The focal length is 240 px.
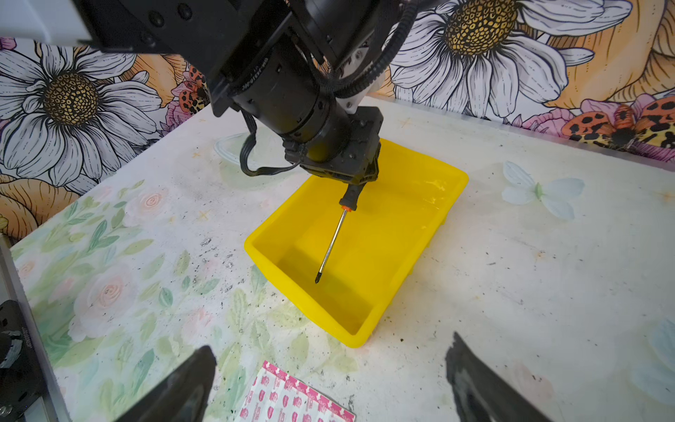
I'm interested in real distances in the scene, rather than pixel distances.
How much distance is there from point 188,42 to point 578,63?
1.667 ft

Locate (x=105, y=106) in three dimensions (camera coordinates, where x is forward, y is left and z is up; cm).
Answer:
(54.7, 52.5, 25.1)

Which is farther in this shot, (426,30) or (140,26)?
(426,30)

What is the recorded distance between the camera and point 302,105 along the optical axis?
171 mm

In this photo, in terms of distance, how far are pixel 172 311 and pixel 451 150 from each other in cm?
51.0

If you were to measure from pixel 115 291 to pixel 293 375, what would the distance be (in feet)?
1.068

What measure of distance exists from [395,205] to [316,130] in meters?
0.214

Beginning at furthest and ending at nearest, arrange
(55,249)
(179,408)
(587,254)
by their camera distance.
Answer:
(55,249)
(587,254)
(179,408)

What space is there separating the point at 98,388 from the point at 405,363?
15.21 inches

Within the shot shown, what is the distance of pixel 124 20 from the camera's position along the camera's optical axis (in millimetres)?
104

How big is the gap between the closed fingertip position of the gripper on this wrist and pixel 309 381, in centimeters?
21.1

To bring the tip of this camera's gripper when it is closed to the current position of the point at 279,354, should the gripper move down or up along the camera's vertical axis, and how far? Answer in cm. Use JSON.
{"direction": "down", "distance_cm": 10.1}

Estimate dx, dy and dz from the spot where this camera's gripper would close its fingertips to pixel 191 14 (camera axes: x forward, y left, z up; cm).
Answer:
(1.3, 6.3, 13.9)

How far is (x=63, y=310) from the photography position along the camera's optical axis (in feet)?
1.223

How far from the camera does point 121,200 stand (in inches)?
19.55

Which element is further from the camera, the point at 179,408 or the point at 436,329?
the point at 436,329

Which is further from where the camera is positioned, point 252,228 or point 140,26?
point 252,228

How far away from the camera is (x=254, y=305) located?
0.325m

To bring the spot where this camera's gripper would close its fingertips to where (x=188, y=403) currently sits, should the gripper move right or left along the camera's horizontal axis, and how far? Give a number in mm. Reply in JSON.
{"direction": "left", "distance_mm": 46}

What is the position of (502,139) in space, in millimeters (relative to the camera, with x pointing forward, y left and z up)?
(413, -301, 134)

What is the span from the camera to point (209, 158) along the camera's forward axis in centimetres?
52.4

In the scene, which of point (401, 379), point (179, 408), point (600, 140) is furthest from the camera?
point (600, 140)

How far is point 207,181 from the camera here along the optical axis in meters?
0.482

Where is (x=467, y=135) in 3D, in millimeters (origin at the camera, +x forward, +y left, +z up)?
(431, -250, 146)

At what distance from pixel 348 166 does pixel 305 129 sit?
0.193 feet

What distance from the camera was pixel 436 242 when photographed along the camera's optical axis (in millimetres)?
331

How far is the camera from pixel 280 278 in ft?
0.835
